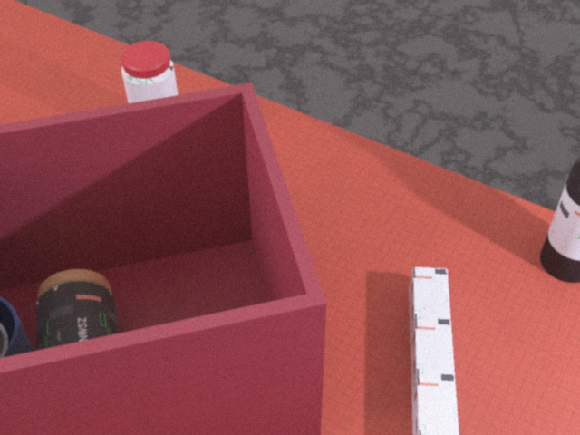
the surface at (80, 194) depth value (meters) ... 0.79
real distance the surface at (480, 303) to the surface at (80, 194) (meters) ... 0.43
the surface at (439, 295) camera range (meters) ... 0.81
real distance the surface at (160, 284) to the surface at (261, 419) (meters) ... 0.23
farther from lens, the surface at (86, 355) or the surface at (160, 284) ... surface at (160, 284)
the surface at (480, 303) distance from viewpoint (meters) ... 0.85
the surface at (261, 419) vs the surface at (390, 221) nearer camera ... surface at (261, 419)
distance between the surface at (86, 355) and the surface at (390, 221) (meters) ... 0.46
